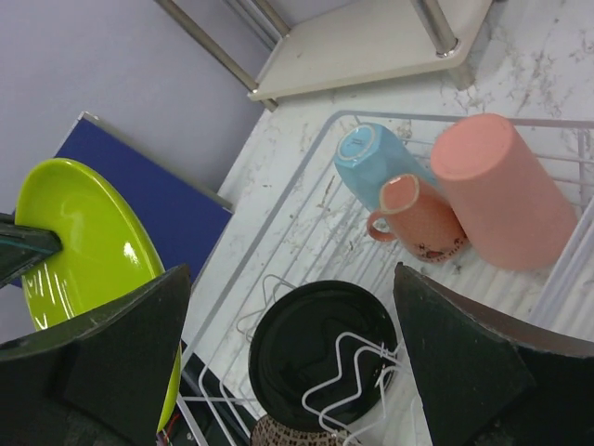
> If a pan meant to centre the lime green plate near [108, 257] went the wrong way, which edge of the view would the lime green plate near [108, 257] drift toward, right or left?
left
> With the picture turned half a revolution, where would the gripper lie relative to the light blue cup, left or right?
right
